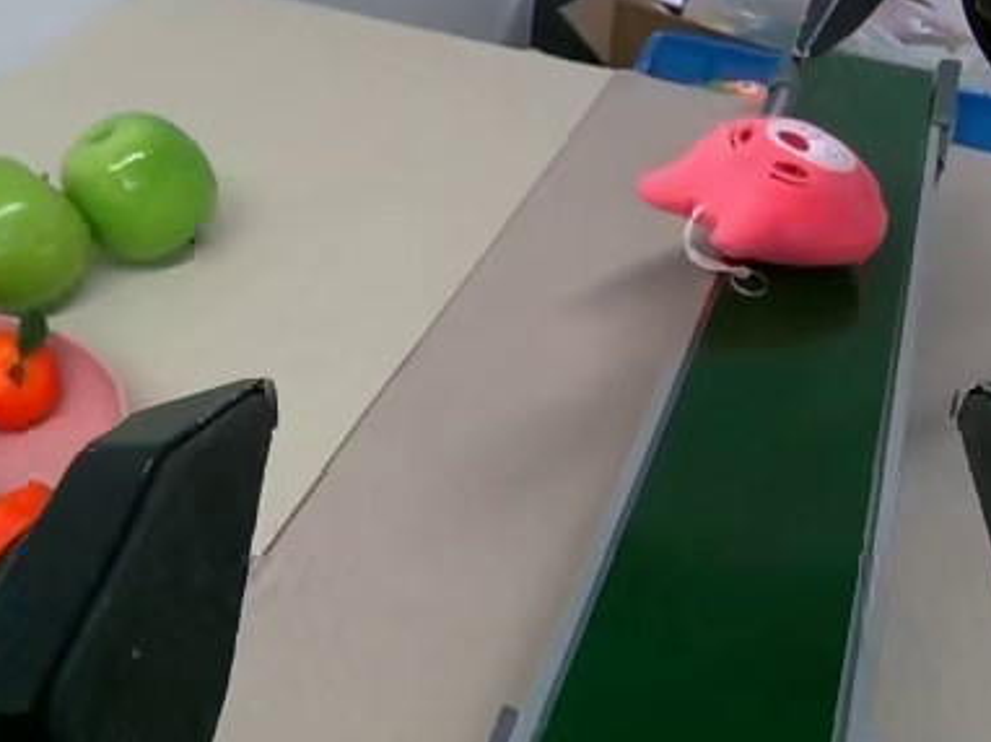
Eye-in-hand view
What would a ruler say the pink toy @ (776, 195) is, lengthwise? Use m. 0.099 m
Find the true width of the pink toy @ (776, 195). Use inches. 2.4 in
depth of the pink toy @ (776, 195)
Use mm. 405 mm
